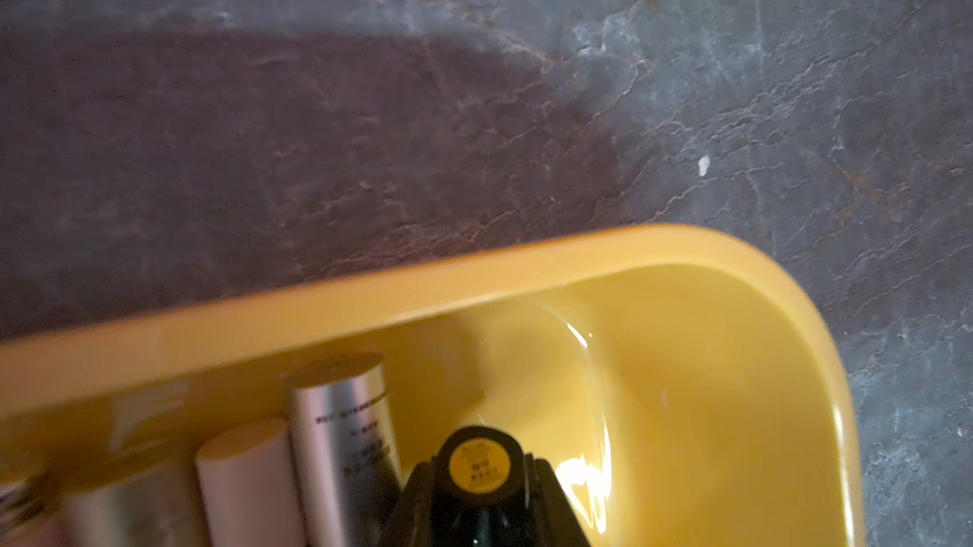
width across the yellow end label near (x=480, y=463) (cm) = 1.2
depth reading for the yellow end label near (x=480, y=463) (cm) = 8.1
